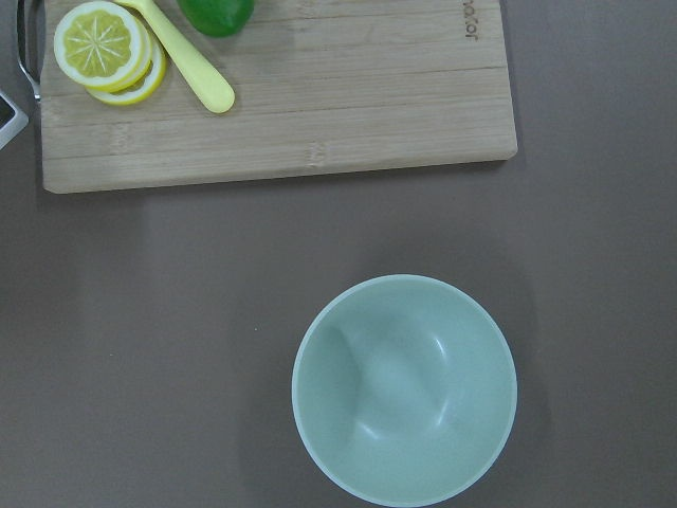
- Find the real distance, not the image one, between pixel column 321, row 173 and pixel column 575, row 262.
Options: 20 cm | 35 cm
- 20 cm
- how far between pixel column 249, row 128 and pixel column 453, row 325
Options: 19 cm | 39 cm | 10 cm
- 19 cm
- Estimate depth: pixel column 321, row 173.
Options: 16 cm | 24 cm | 51 cm | 35 cm
- 35 cm
- If I'm looking through this camera, how far away is pixel column 500, row 217?
Options: 18 cm | 36 cm
- 36 cm
- Distance from pixel column 307, row 303 to pixel column 500, row 217?
Options: 5 cm | 9 cm | 15 cm | 3 cm
- 15 cm
- At what distance from the camera does pixel column 403, row 372 appear?
Options: 24 cm | 12 cm | 35 cm | 17 cm
- 35 cm
